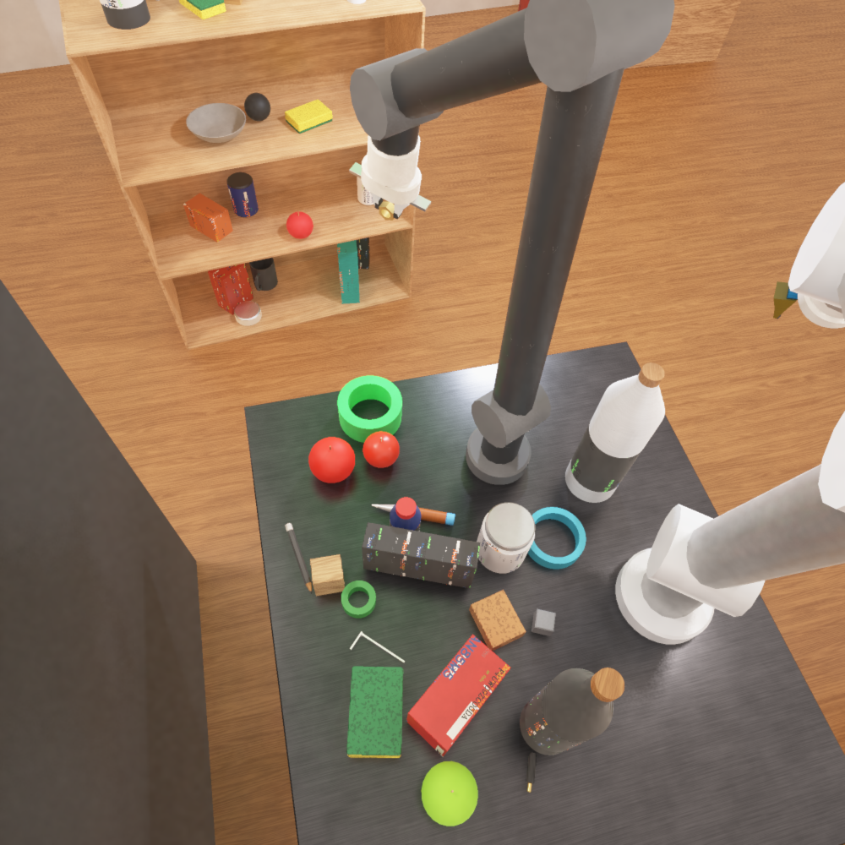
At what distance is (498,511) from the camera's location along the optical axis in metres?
0.96

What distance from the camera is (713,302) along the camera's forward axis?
7.495ft

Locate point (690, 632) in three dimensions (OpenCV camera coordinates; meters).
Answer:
(0.395, 0.309, 0.950)

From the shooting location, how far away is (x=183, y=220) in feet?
6.32

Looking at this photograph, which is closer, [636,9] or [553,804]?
[636,9]

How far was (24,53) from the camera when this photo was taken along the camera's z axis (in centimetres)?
278.4

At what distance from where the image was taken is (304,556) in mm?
1019

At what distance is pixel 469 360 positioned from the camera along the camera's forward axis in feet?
6.87

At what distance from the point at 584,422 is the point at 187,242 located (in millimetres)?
1309

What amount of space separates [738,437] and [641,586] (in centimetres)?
120.5

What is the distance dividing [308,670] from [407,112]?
760 millimetres

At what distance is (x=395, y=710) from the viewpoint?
87.1cm

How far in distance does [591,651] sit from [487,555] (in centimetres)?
20.7

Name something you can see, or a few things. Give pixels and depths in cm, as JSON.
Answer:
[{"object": "nut", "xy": [386, 210], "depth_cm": 102.4}, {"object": "sponge", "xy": [375, 712], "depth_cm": 86.8}]

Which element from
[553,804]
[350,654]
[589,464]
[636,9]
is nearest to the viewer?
[636,9]

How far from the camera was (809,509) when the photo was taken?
1.733 ft

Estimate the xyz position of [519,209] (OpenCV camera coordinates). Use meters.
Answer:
(0.375, -0.827, 2.502)

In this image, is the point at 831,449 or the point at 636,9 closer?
the point at 831,449
